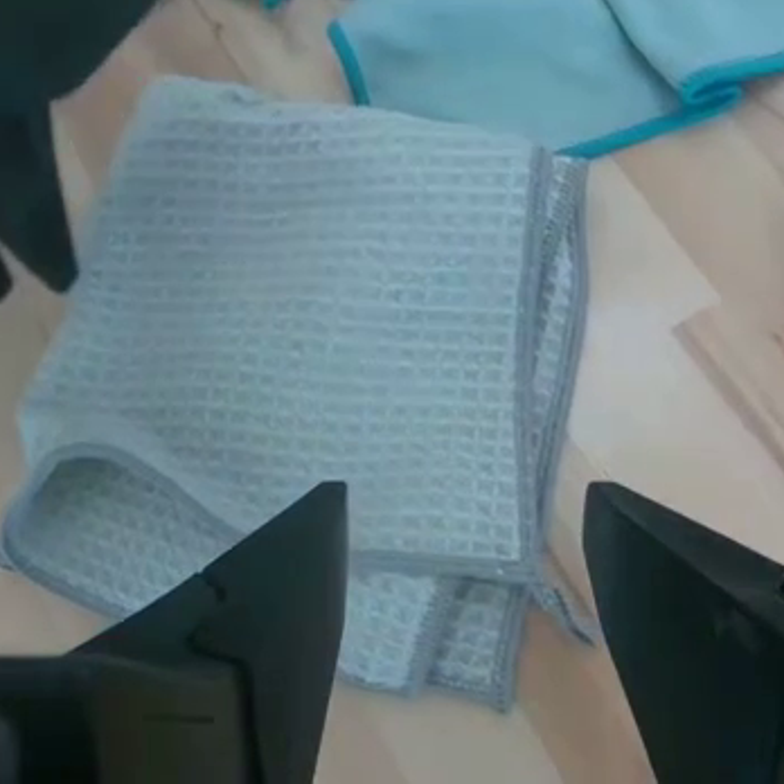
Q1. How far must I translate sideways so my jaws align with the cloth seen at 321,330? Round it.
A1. left: 0.04 m

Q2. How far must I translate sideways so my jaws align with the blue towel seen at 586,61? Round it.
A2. right: 0.06 m

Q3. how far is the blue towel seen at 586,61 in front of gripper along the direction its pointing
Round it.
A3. 0.21 m

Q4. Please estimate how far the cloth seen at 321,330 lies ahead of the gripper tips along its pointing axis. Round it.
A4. 0.15 m

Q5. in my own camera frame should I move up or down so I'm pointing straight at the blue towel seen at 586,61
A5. up

